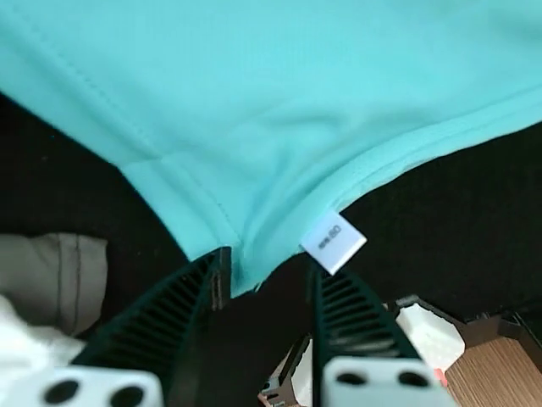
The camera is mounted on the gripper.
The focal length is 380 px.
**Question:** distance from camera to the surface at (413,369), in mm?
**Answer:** about 76 millimetres

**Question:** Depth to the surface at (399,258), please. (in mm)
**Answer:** about 201 millimetres

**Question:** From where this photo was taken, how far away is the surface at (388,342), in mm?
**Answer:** about 85 millimetres

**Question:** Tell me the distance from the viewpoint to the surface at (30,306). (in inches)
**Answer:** about 5.5 inches

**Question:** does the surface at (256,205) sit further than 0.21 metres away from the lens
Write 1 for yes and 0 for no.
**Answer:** 0

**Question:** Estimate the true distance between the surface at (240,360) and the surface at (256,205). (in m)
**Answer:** about 0.125 metres

